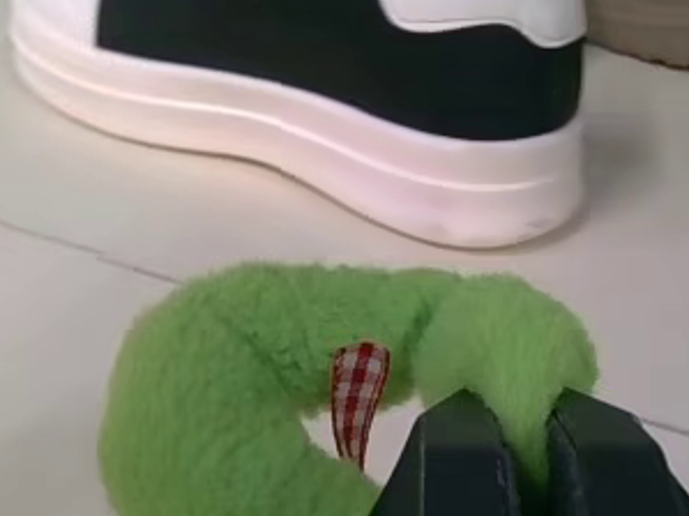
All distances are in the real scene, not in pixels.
**Question:** Please estimate how far the spot at (568, 210) lies from the spot at (531, 468).
**Answer:** Approximately 263 mm

**Question:** Please estimate how far the spot at (120, 72) lies from the spot at (641, 54).
**Answer:** Approximately 278 mm

**Question:** Please estimate how far the spot at (438, 392) lies from the spot at (680, 494).
**Answer:** Approximately 37 mm

**Question:** Now determine: the spot at (120, 72) or the spot at (531, 468), which is farther from the camera?
**Answer:** The spot at (120, 72)

**Question:** So how far away from us is the spot at (641, 54) in this picture?
**Answer:** Approximately 497 mm

**Question:** depth of the spot at (607, 408)
**Answer:** Approximately 86 mm

**Question:** How do the spot at (568, 210) and the spot at (680, 494) compare, which is closer to the camera?
**Answer:** The spot at (680, 494)

